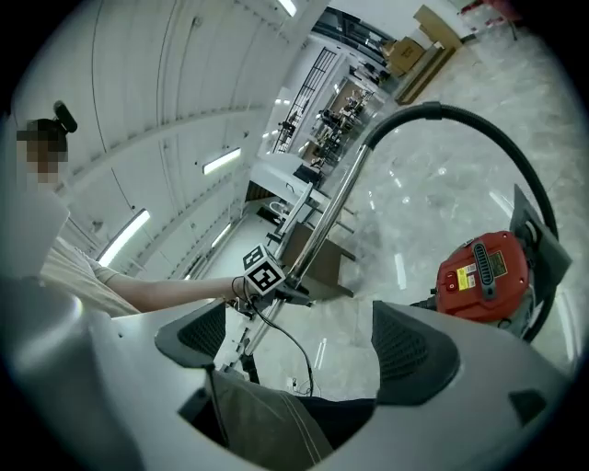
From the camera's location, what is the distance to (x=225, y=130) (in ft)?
7.641

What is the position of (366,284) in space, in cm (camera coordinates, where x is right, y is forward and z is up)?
(59.8, 106.1, -41.3)

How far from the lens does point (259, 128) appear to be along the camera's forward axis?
3.413 meters

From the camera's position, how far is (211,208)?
3.783 m

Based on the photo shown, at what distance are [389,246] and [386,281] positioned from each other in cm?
31.0

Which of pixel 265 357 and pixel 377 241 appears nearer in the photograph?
pixel 377 241

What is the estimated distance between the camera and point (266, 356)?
6.053ft

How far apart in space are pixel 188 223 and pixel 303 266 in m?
3.812

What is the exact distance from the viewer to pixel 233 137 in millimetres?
2714

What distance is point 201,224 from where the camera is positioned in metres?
3.675

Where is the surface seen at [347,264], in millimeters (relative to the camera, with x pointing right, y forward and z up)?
(577, 1478, -321)

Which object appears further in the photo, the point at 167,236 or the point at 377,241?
the point at 167,236

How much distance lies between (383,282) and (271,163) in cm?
451.7

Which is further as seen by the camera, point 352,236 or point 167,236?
point 167,236

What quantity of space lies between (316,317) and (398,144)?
259.5cm

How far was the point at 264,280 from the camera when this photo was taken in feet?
0.904

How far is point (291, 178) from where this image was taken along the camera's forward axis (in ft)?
13.785
